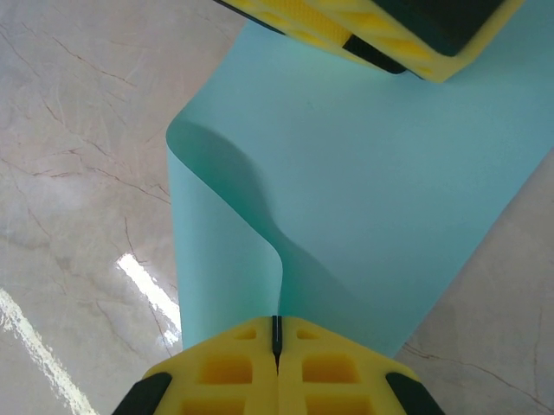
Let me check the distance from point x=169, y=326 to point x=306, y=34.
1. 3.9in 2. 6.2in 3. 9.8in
1

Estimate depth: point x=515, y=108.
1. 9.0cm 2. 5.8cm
1

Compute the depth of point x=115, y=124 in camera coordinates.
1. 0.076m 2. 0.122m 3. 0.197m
2

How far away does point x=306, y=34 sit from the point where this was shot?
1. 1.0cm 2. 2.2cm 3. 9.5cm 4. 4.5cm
3

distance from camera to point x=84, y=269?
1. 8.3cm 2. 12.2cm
2

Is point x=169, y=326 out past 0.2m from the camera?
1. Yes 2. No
2

